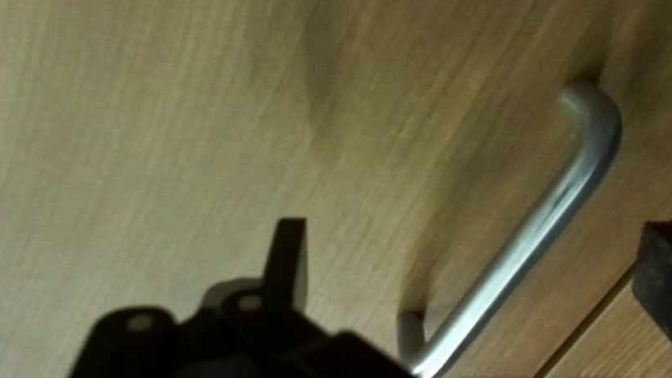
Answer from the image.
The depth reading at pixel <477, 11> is 16 centimeters.
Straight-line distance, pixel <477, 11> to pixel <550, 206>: 6 centimeters.
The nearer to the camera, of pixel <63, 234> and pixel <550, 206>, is pixel <550, 206>.
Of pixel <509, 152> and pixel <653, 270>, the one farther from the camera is pixel <509, 152>.
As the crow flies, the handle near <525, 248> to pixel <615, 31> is 6 centimeters.
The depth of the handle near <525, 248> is 17 centimeters.
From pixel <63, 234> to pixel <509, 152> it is 14 centimeters.
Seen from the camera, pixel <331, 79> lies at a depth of 17 centimeters.
